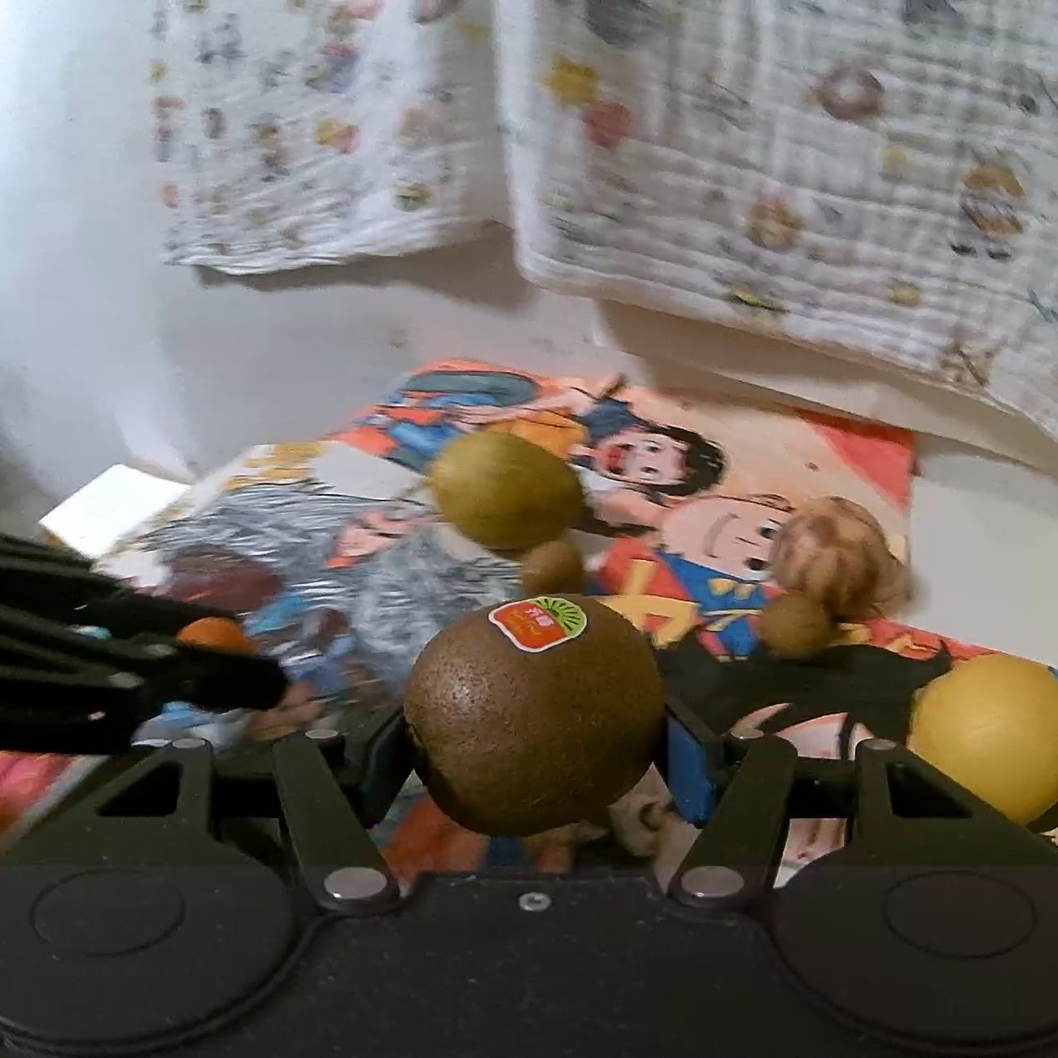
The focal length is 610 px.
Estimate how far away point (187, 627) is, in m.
0.18
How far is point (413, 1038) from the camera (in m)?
0.04
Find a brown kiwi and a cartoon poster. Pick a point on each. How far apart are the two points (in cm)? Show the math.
Brown kiwi: at (533, 717), depth ≈ 11.0 cm
Cartoon poster: at (700, 522), depth ≈ 30.0 cm
Difference in the image plane ≈ 9.6 cm
Depth difference = 30.0 - 11.0 = 19.0 cm
Total distance = √(difference in the image plane² + depth difference²) = √(9.6² + 19.0²) = 21.3 cm
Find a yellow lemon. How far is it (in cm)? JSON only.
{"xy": [993, 743], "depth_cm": 13.5}
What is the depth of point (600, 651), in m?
0.12
